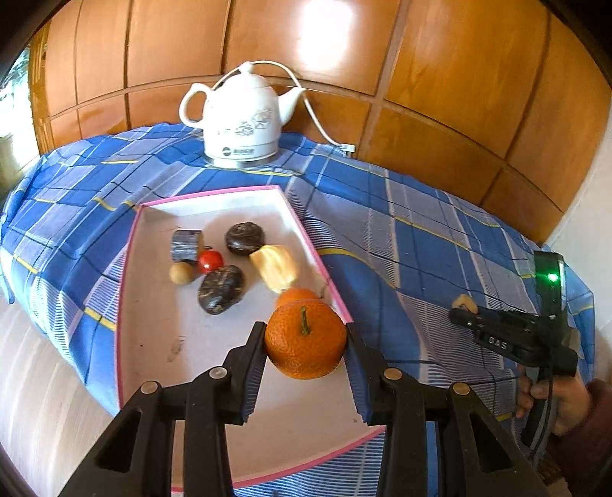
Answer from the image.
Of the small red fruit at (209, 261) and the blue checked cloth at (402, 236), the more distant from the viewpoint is the blue checked cloth.
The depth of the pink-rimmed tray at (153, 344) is 16.5 cm.
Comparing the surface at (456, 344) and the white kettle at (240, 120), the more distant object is the white kettle at (240, 120).
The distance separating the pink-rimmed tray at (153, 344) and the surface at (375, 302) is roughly 20.4 cm.
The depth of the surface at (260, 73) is 41.0 cm.
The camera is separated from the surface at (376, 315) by 20.1 cm.
